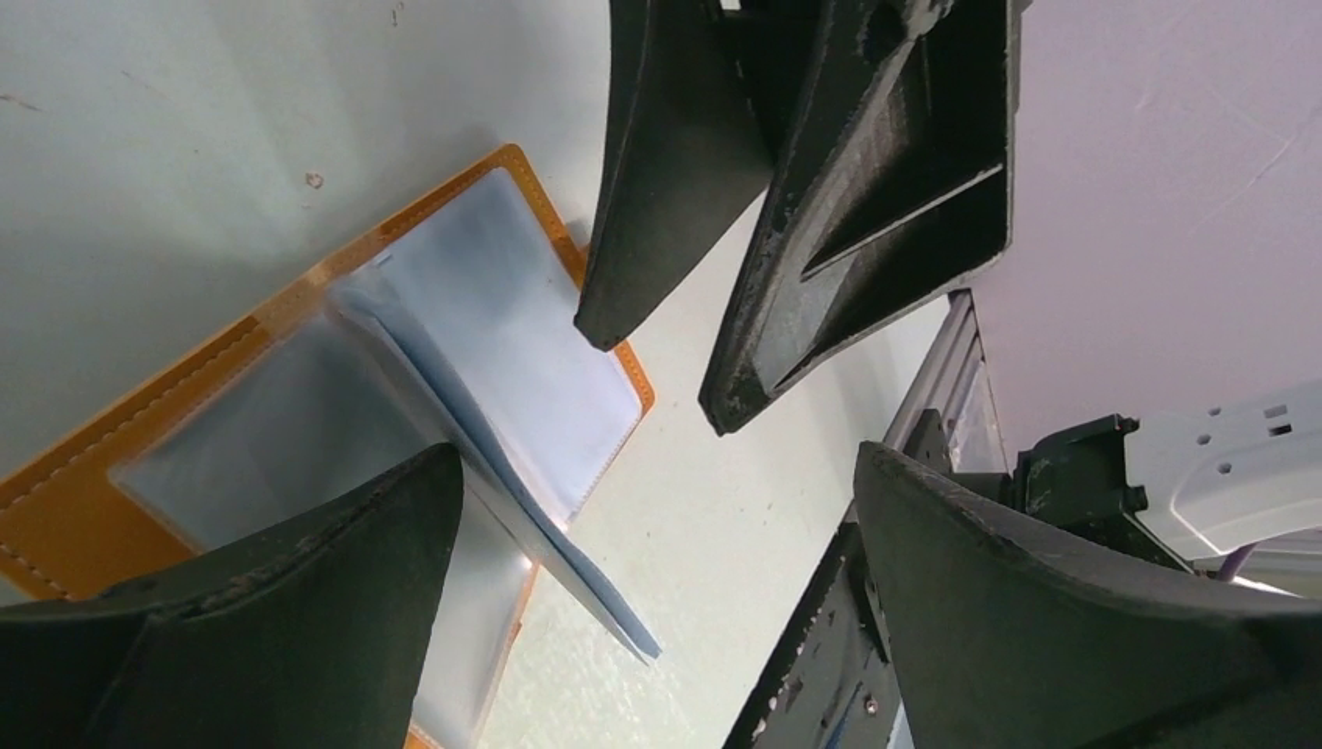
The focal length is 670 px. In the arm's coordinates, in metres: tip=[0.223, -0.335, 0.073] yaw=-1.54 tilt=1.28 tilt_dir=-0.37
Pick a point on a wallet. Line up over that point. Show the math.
Wallet: pixel (415, 350)
Where the gripper would land: (503, 467)
Error right in the picture ≈ -0.027 m
Error up in the picture ≈ 0.028 m
Picture right, in the arm's axes = (cos(yaw), sin(yaw)) = (cos(-1.54), sin(-1.54)) = (0.031, -1.000)
Picture up, in the arm's axes = (-sin(yaw), cos(yaw)) = (1.000, 0.031)
Move = error right × picture right + error up × picture up = -0.027 × (0.031, -1.000) + 0.028 × (1.000, 0.031) = (0.027, 0.028) m
Target = tip + move = (0.223, -0.335) + (0.027, 0.028) = (0.250, -0.307) m
Length of the move = √(0.027² + 0.028²) = 0.039 m
Already lined up (within 0.02 m)? 0.039 ≥ 0.02, so no
